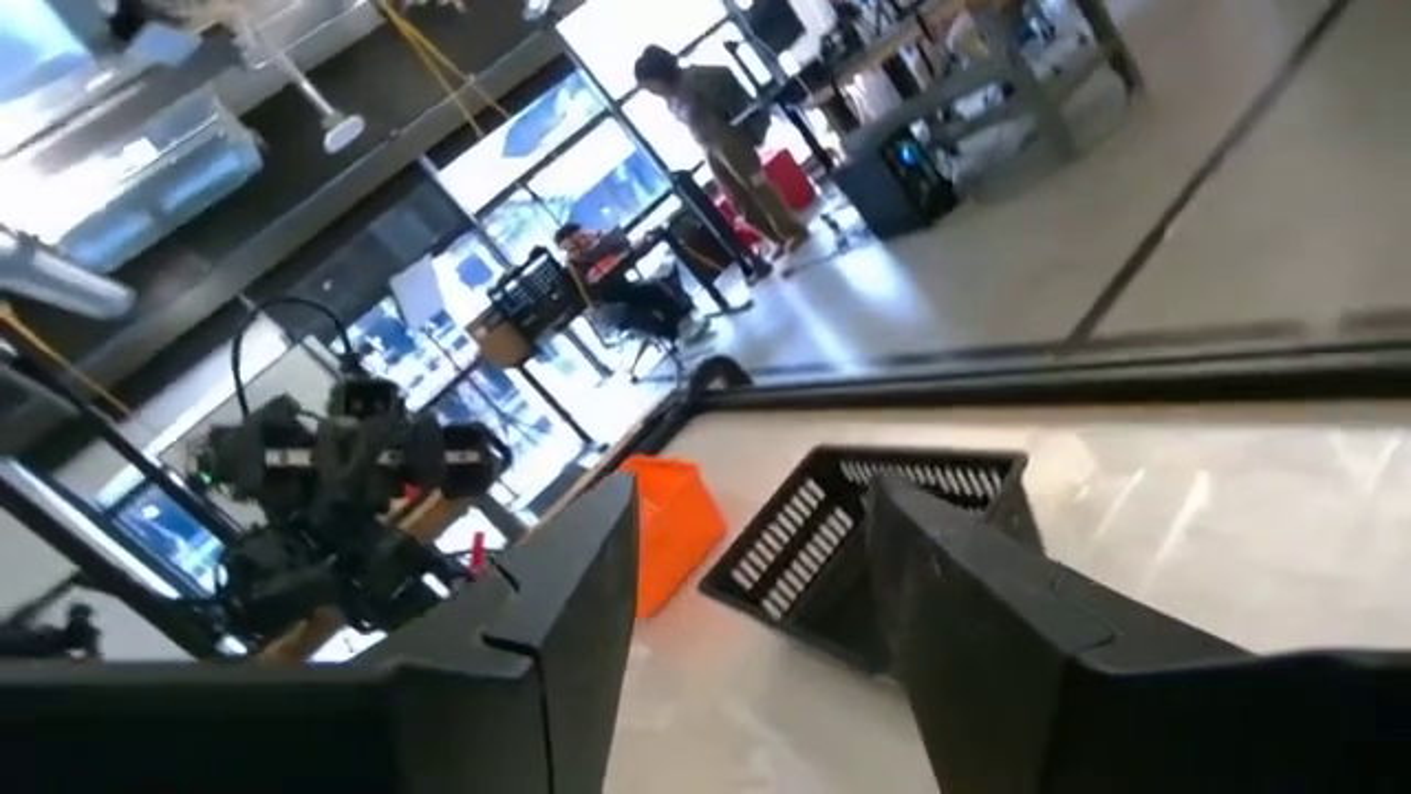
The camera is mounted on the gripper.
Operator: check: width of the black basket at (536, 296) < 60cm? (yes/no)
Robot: yes
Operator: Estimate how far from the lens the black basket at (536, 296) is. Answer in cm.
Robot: about 326.4cm
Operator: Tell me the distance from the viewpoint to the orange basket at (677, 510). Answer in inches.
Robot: about 20.9in
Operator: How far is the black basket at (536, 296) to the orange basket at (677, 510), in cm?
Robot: about 287.8cm
